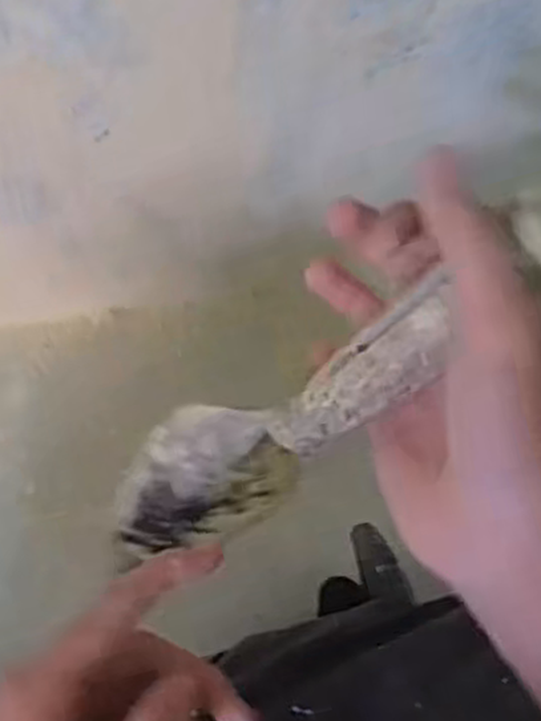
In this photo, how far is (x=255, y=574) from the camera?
0.561m

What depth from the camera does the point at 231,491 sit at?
0.409 metres

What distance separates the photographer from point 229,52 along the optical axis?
1.371 feet

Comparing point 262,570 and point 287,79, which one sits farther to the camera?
point 262,570

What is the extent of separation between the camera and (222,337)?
1.953ft

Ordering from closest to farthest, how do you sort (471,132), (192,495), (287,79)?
1. (192,495)
2. (287,79)
3. (471,132)

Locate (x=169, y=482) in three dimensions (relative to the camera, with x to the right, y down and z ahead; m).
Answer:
(-0.046, 0.055, 0.405)

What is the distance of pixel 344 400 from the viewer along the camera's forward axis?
33.9 cm

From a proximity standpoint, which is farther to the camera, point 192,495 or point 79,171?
point 79,171

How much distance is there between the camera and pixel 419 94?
48.0cm

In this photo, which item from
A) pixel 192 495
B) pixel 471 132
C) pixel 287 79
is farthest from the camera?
pixel 471 132

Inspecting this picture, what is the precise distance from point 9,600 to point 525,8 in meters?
0.411

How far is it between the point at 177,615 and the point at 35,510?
4.42 inches

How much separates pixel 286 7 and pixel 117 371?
0.888ft

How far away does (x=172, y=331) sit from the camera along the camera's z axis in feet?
1.988

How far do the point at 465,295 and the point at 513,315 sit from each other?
16 mm

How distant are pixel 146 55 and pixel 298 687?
0.291 m

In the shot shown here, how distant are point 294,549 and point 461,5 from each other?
1.006 ft

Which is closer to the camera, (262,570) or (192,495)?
(192,495)

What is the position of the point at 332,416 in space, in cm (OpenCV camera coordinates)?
(2.3, 2.2, 34.5)

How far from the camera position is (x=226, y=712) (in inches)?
13.20

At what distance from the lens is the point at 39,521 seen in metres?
0.548

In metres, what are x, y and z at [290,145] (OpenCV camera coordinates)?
(0.009, -0.111, 0.499)
